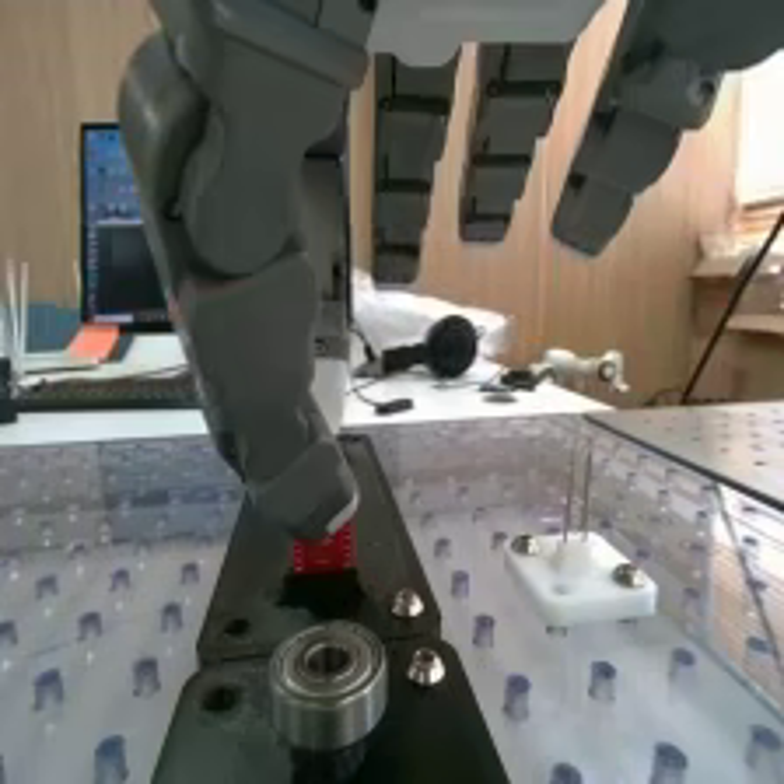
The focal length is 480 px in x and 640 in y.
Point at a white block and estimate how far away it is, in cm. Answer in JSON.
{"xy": [579, 579], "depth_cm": 15.7}
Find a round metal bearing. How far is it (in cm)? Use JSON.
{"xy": [327, 687], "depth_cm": 9.0}
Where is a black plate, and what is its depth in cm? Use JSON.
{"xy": [264, 586], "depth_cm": 15.4}
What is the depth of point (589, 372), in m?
2.58
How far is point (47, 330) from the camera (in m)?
2.16
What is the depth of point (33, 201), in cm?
230.7
